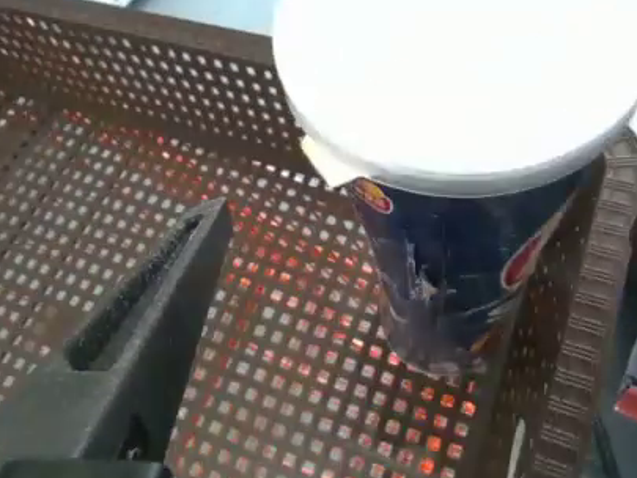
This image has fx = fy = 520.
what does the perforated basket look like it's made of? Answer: Brown plastic
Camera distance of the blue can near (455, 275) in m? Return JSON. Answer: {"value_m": 0.120}
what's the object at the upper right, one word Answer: Can
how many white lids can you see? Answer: There is one white lid.
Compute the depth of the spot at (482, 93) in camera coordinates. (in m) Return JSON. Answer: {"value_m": 0.088}
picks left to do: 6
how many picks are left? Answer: There are 6 picks left.
